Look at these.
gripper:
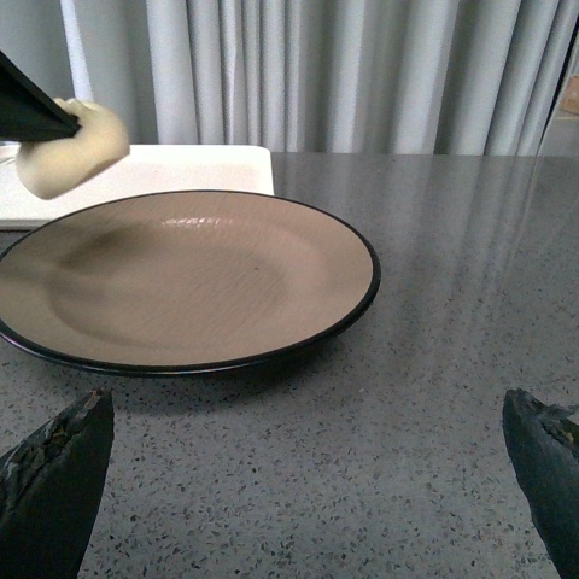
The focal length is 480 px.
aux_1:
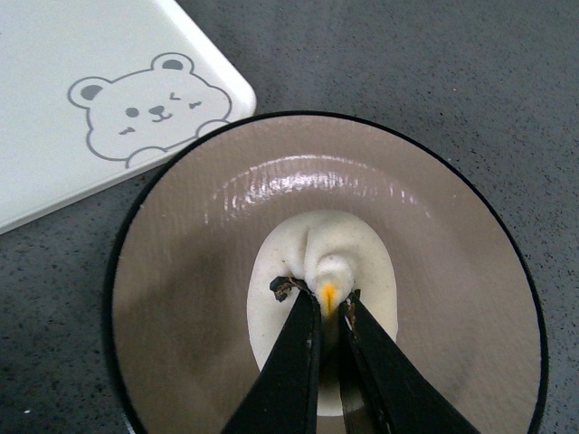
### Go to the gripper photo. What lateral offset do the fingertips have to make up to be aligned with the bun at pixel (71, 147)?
Left 10.7 cm

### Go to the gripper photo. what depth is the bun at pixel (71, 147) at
25.2 cm

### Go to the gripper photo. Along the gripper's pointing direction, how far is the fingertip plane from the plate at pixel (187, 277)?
20.8 cm

